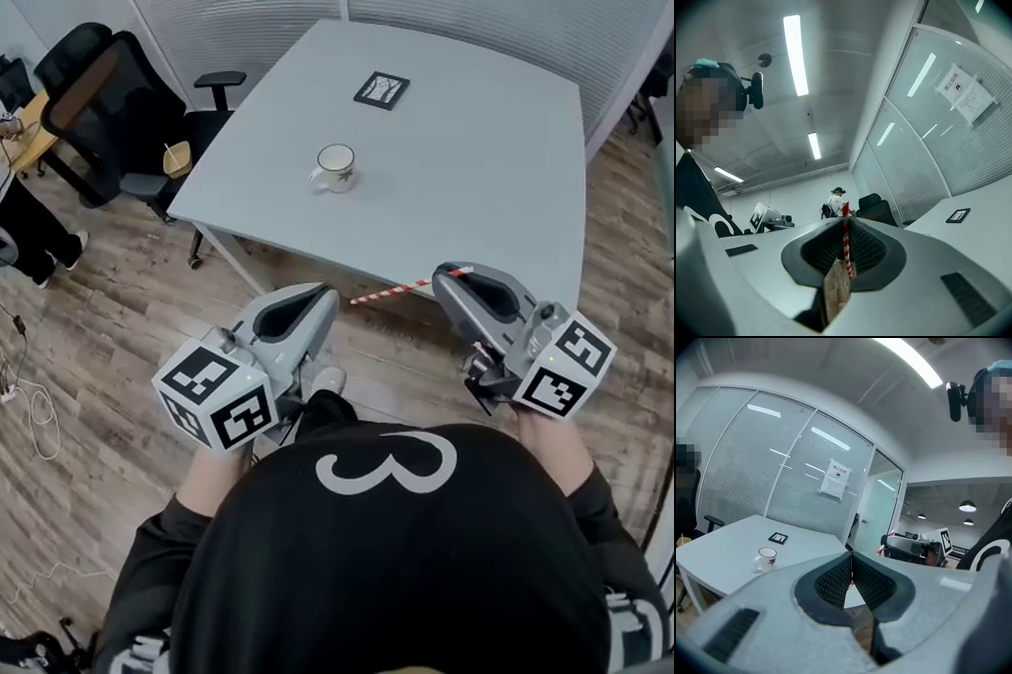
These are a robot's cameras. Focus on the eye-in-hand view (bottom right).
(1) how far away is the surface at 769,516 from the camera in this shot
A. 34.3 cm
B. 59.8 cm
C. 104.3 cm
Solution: C. 104.3 cm
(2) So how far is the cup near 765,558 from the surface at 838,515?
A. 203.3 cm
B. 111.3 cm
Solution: B. 111.3 cm
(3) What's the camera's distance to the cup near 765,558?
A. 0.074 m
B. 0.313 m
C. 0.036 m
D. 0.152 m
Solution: B. 0.313 m
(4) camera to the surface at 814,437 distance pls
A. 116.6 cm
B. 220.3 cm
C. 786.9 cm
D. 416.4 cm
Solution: A. 116.6 cm
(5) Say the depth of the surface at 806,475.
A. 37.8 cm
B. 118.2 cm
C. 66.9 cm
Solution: B. 118.2 cm
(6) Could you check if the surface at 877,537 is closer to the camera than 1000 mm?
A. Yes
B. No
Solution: B. No
